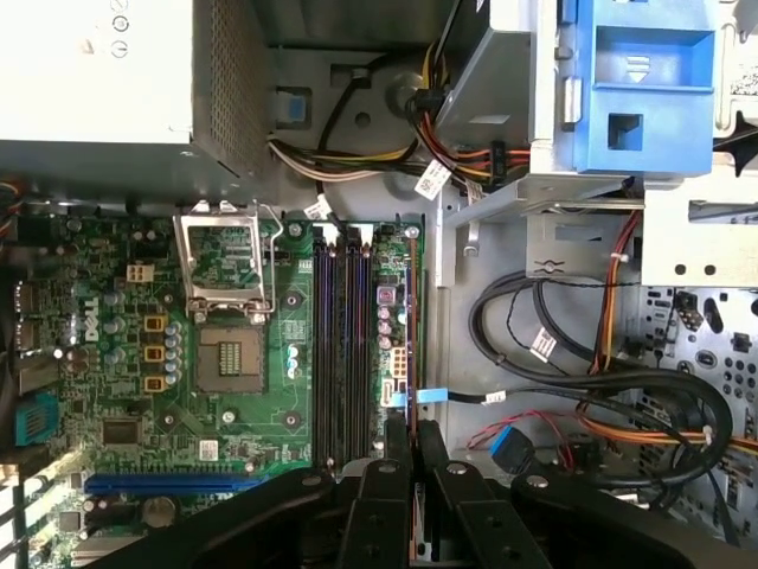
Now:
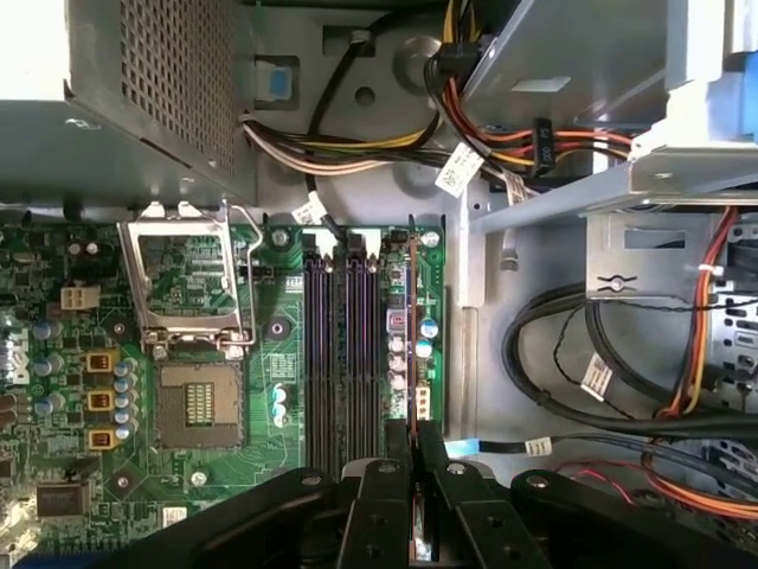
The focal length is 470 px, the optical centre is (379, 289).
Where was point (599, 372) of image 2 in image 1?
[546, 341]
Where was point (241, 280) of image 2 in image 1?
[264, 262]
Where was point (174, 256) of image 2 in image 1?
[212, 243]
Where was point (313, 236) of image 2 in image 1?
[321, 228]
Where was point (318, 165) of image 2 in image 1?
[325, 173]
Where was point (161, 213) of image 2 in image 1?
[207, 209]
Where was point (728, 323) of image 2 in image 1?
[649, 302]
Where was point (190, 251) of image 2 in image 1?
[224, 239]
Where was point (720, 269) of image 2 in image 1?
[626, 257]
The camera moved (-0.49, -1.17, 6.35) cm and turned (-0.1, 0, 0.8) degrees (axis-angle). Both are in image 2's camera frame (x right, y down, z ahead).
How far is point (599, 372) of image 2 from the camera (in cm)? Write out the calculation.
Match in image 1: (546, 341)
Lens distortion: small
Corrected for the turn = (546, 341) rotated by (0.1, 0, -0.8) degrees = (547, 338)
Parallax in x = 547 − 599 = -52 px
Pixels from centre = 547 − 379 = 168 px
Depth = (focal length × move right − pixels from centre × move ahead) / parallax = (470 × (-0.49) − 168 × 6.35) / (-52) = (-230.3 − 1066.8) / (-52) = -1297.1 / (-52) = 24.9 cm
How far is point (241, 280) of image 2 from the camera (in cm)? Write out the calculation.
Match in image 1: (264, 262)
Lens distortion: small
Corrected for the turn = (264, 262) rotated by (0.1, 0, -0.8) degrees = (264, 263)
Parallax in x = 264 − 241 = 23 px
Pixels from centre = 264 − 379 = -115 px
Depth = (focal length × move right − pixels from centre × move ahead) / parallax = (470 × (-0.49) − (-115) × 6.35) / 23 = (-230.3 − (-730.25)) / 23 = 499.95 / 23 = 21.7 cm
